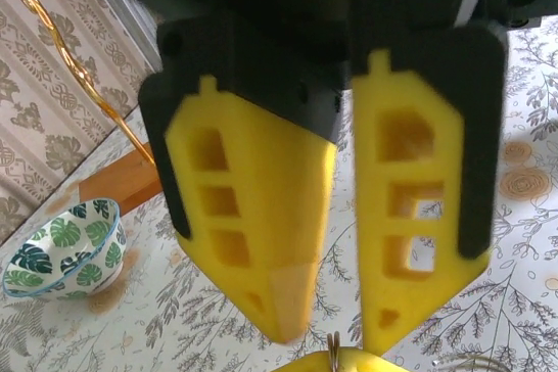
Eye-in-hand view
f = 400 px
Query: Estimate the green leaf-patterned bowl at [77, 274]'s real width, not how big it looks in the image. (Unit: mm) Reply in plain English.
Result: The real-world width of the green leaf-patterned bowl at [77, 274] is close to 116 mm.
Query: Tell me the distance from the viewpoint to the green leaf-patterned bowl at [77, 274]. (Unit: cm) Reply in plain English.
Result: From where the picture was taken, the green leaf-patterned bowl at [77, 274] is about 35.2 cm away.
